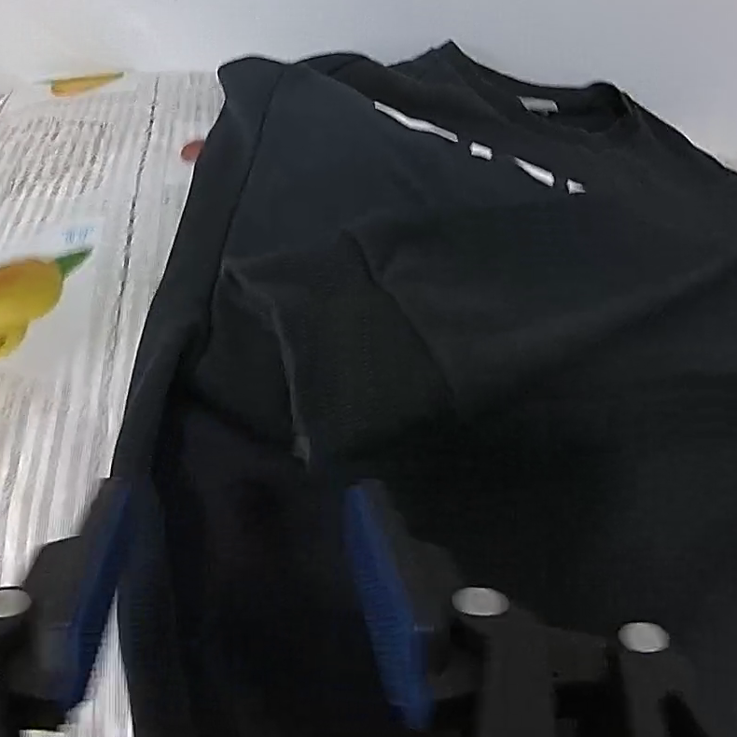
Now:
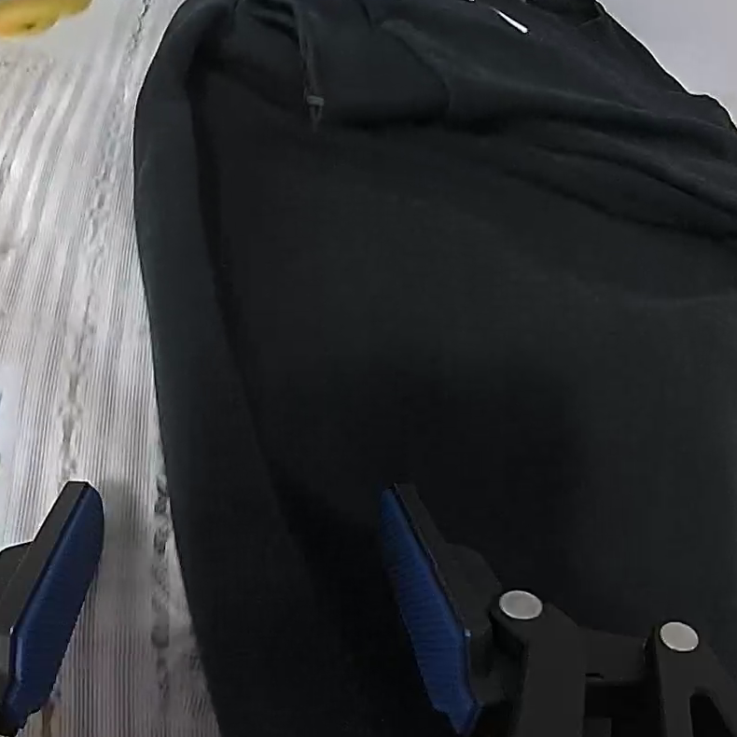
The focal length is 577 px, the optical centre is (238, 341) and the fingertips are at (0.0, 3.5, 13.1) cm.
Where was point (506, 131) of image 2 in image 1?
[520, 404]
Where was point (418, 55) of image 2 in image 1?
[420, 334]
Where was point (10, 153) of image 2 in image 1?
[1, 526]
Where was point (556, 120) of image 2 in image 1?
[579, 359]
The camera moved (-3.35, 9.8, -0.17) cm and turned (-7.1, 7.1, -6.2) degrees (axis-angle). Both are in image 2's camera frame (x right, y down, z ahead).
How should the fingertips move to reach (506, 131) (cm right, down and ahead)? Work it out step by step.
Match in image 1: (520, 404)
Lens distortion: too large to triangulate
Estimated depth ≈ 22.1 cm
Right of the camera ≈ 11.7 cm
Down from the camera ≈ -9.2 cm
Offset = (right, down, depth) - fingertips = (11.7, -9.2, 22.1) - (0.0, 3.5, 13.1) = (11.7, -12.7, 9.0) cm
Between the fingers? no
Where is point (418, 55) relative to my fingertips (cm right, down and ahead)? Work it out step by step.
Match in image 1: (420, 334)
Lens distortion: too large to triangulate
Estimated depth ≈ 22.5 cm
Right of the camera ≈ 8.0 cm
Down from the camera ≈ -12.8 cm
Offset = (right, down, depth) - fingertips = (8.0, -12.8, 22.5) - (0.0, 3.5, 13.1) = (8.0, -16.3, 9.4) cm
Between the fingers? no
